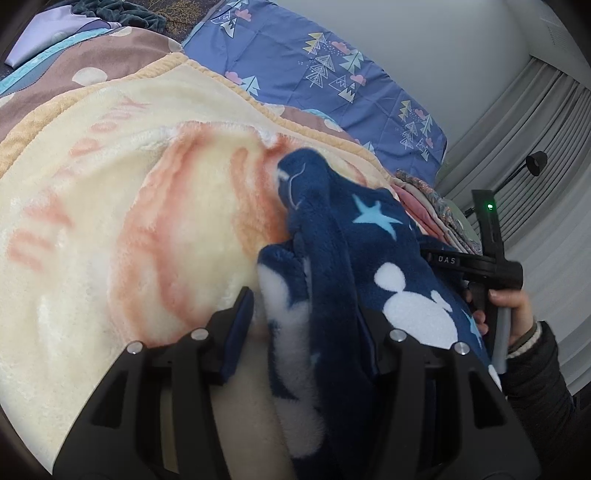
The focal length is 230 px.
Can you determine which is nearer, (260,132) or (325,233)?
(325,233)

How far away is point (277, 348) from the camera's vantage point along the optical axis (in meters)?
0.085

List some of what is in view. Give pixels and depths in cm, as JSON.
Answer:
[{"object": "navy fleece garment", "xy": [332, 259], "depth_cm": 10.1}]

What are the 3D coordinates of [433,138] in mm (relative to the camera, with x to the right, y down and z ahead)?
(837, -592, 1110)

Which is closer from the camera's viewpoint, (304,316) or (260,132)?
(304,316)

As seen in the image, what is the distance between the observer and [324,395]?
2.74 inches

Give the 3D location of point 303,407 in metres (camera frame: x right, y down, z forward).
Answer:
(0.003, 0.067, 0.071)

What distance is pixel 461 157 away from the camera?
4.317ft

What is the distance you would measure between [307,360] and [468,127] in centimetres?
198.5

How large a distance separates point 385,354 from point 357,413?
26 mm

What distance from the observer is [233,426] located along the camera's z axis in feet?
0.212

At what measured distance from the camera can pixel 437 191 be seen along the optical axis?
1.464 m

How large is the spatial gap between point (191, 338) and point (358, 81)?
1.120 meters

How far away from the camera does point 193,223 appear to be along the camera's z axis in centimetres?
12.0

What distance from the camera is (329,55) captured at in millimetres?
753

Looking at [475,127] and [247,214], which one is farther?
[475,127]

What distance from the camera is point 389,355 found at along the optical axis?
0.219 ft

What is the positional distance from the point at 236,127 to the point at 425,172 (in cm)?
129.5
